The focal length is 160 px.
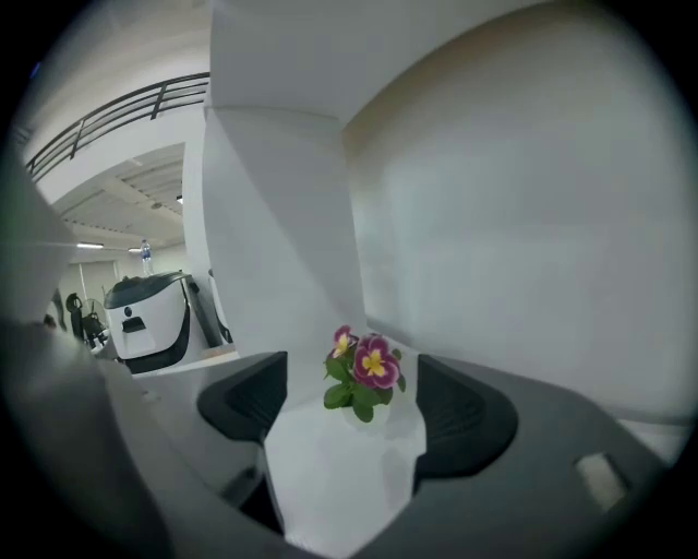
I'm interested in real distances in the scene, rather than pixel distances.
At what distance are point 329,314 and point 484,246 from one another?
24.7 centimetres

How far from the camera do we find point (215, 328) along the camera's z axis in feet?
3.769

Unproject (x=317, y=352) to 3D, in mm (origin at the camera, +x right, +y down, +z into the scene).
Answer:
(-58, 129, 260)

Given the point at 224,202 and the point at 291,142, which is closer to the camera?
the point at 224,202

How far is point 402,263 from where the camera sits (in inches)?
11.96

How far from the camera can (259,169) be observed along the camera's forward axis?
183 millimetres

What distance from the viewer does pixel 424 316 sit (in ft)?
0.946

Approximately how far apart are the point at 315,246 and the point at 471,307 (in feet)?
0.820

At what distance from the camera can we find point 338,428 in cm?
20.4

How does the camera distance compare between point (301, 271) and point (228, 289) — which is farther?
point (301, 271)

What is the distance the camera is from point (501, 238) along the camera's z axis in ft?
0.506

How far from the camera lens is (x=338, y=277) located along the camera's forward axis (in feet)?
0.881

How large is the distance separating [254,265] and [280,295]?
0.054 meters

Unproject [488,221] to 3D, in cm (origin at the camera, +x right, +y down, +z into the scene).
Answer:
(16.6, -6.6, 16.2)

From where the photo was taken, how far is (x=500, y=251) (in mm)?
159

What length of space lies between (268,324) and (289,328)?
3.1cm

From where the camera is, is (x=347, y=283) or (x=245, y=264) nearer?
(x=245, y=264)
